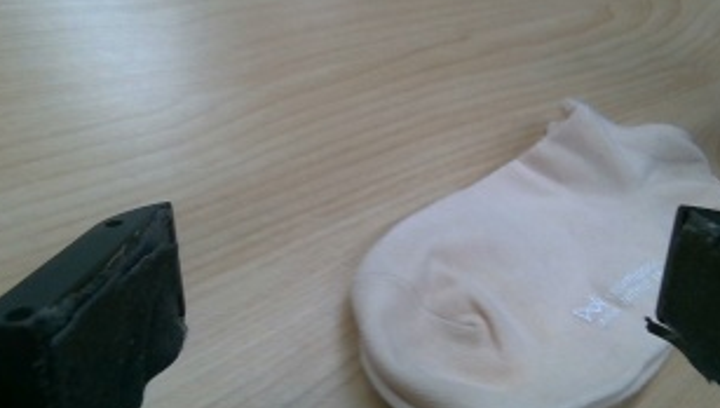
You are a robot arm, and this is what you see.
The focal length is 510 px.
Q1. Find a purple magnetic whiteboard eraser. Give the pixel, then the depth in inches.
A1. I don't see the purple magnetic whiteboard eraser anywhere in the frame.

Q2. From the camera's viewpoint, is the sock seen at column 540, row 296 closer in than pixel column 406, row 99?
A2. Yes

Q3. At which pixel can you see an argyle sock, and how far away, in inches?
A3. The camera can't see the argyle sock from here.

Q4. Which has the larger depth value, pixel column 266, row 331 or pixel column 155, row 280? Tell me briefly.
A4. Pixel column 266, row 331 is farther.

